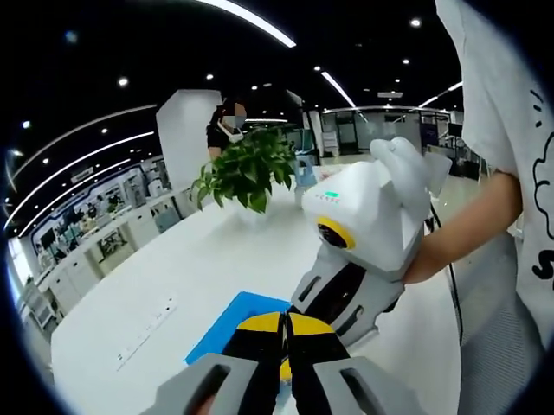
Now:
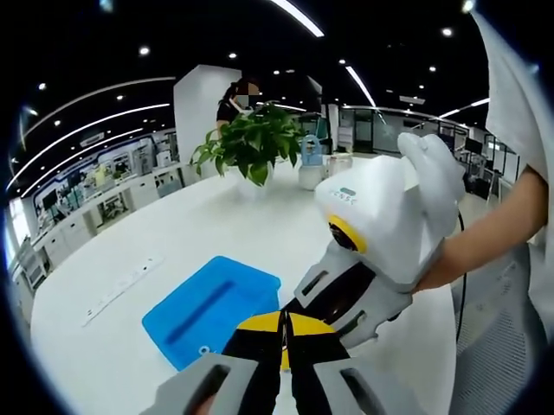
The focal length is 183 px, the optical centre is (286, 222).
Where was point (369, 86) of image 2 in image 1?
[346, 87]
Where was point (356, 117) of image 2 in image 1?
[337, 120]
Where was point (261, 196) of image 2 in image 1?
[262, 222]
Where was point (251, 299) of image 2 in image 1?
hidden
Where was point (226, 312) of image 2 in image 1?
hidden
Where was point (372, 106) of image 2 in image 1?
[352, 107]
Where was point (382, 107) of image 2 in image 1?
[361, 106]
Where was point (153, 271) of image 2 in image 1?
[176, 310]
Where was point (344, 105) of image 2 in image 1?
[324, 111]
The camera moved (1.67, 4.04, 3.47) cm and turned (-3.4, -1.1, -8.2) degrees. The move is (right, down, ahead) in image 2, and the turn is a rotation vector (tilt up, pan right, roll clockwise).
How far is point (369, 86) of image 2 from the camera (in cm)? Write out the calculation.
Same point in image 1: (346, 87)
Lens distortion: too large to triangulate
Depth ≈ 350.7 cm
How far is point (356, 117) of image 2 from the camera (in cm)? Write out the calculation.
Same point in image 1: (337, 120)
Lens distortion: too large to triangulate
Depth ≈ 456.9 cm
